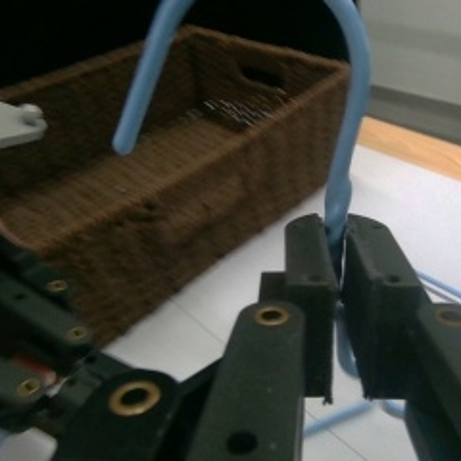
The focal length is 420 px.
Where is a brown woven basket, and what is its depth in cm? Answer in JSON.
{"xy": [133, 218], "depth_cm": 28.7}
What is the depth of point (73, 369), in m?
0.157
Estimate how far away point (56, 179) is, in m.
0.492
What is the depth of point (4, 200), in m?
0.460
